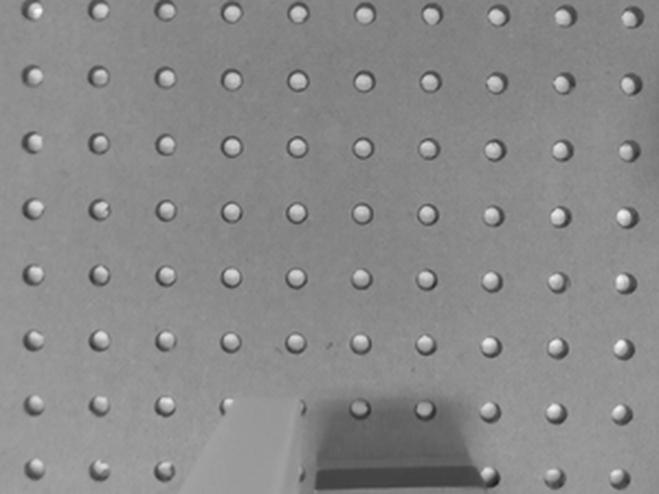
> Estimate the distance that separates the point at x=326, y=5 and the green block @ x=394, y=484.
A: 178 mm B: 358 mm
A: 178 mm
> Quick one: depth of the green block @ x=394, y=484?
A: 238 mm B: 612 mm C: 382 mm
A: 238 mm
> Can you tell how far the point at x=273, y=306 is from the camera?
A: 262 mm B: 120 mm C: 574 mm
A: 262 mm
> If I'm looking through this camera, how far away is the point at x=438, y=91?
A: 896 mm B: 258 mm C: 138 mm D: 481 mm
B: 258 mm
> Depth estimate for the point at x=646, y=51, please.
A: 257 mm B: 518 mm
A: 257 mm
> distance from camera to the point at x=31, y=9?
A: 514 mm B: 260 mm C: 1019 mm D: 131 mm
B: 260 mm
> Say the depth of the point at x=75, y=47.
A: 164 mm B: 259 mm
B: 259 mm
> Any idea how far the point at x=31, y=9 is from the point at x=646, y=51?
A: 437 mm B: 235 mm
B: 235 mm
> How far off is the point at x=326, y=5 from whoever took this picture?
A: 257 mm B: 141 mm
A: 257 mm
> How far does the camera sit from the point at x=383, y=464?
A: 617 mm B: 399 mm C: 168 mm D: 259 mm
D: 259 mm
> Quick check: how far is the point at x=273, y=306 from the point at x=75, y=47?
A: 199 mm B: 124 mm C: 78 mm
B: 124 mm
